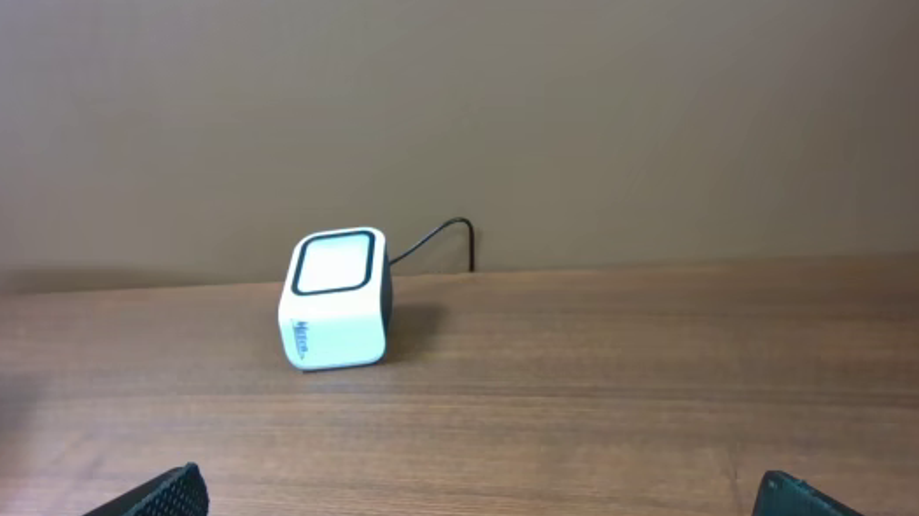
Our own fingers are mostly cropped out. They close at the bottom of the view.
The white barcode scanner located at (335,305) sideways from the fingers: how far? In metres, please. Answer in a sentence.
With respect to the gripper tips, the lateral displacement of the white barcode scanner located at (335,305) is 0.124 metres left.

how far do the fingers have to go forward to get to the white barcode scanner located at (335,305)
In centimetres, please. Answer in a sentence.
In the pointing direction, the distance still to close between the jaws and the white barcode scanner located at (335,305) is 35.8 centimetres.

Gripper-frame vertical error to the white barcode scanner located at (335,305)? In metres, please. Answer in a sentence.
The up/down offset of the white barcode scanner located at (335,305) from the tool axis, in the gripper's frame, is 0.140 metres down.

